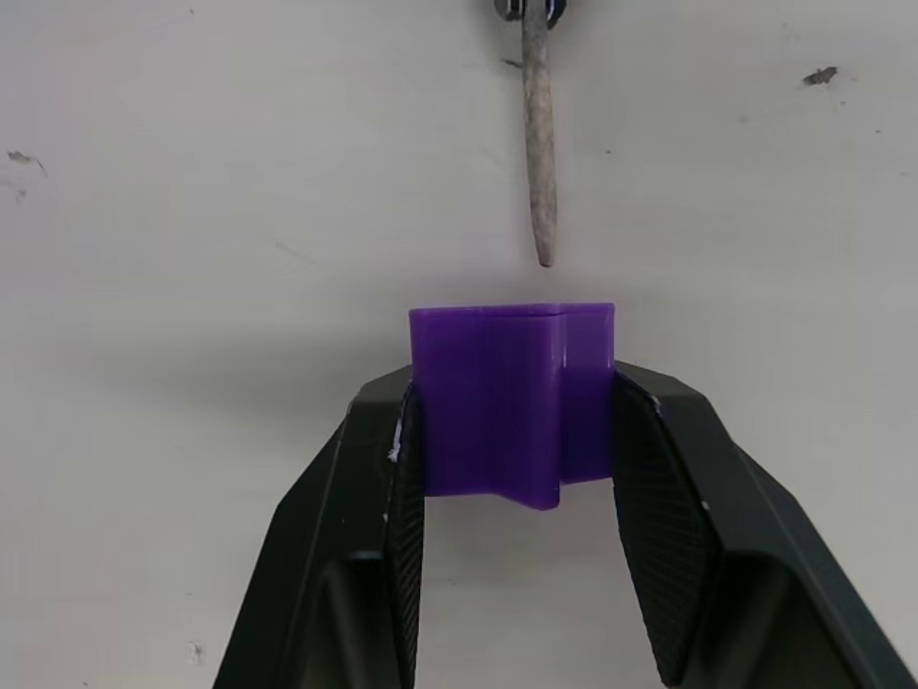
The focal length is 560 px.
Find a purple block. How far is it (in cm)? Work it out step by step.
Position in the image: (495, 404)
Endpoints: (511, 306), (515, 501)
Size in the image = √((515 - 511)² + (501 - 306)²) = 195 px
Real size ≈ 3.0 cm
Depth = focal length × real size / size in the image = 560 × 3.0 / 195 = 8.6 cm
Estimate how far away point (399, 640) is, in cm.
6.5
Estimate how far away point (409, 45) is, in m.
0.105
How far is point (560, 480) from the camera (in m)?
0.088
